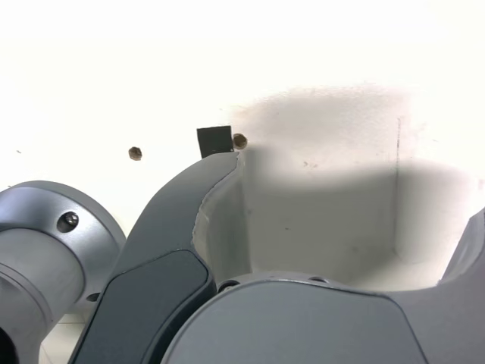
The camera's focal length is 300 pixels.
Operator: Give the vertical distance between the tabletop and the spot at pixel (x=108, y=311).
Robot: 121 mm
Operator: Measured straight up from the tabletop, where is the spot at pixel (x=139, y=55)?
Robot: 0 mm
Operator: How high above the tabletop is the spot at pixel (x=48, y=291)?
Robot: 47 mm
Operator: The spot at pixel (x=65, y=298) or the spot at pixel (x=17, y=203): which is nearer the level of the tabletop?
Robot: the spot at pixel (x=17, y=203)
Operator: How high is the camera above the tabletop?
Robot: 167 mm
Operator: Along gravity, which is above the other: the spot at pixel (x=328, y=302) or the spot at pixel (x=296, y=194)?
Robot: the spot at pixel (x=328, y=302)
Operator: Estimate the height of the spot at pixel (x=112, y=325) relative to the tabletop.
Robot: 124 mm
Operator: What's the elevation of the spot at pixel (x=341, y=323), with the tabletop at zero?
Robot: 126 mm
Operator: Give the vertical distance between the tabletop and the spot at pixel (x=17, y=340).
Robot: 74 mm
